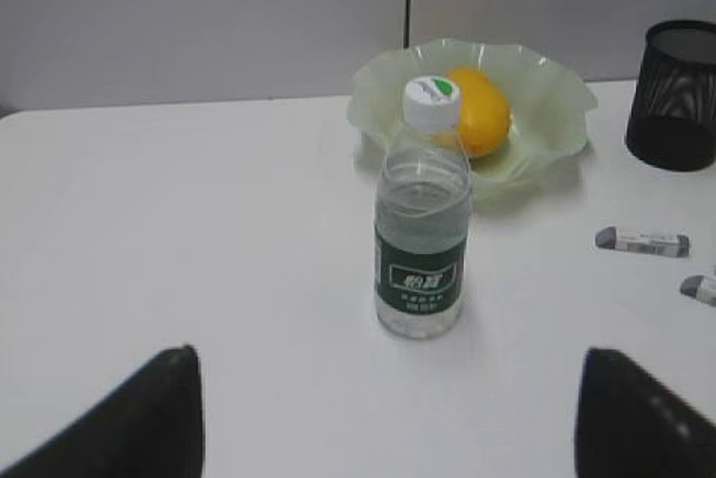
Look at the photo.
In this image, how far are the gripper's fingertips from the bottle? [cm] 31.4 centimeters.
